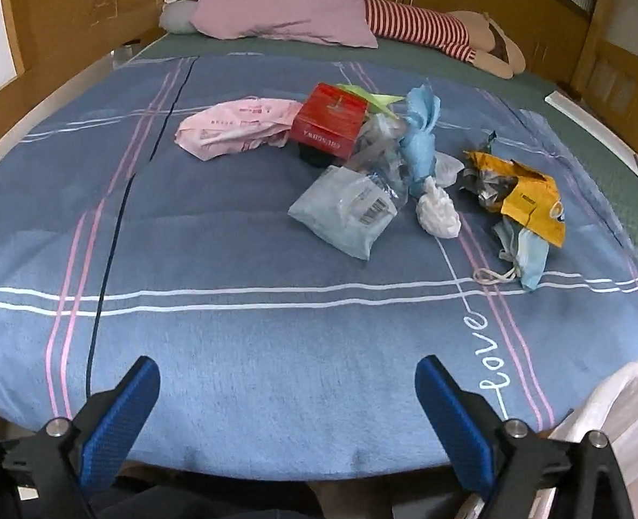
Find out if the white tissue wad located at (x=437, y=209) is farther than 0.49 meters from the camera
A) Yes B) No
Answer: B
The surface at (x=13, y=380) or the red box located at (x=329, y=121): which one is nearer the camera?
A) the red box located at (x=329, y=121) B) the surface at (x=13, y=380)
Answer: B
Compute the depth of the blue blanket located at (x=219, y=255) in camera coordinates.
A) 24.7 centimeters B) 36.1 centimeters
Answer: A
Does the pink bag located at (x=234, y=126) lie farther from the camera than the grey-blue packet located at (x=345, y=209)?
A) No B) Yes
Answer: B
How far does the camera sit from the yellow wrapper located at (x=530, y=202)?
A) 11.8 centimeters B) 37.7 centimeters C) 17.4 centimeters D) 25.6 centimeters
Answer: D
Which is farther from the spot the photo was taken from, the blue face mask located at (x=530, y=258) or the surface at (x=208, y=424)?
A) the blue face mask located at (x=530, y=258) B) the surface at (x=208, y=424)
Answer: A
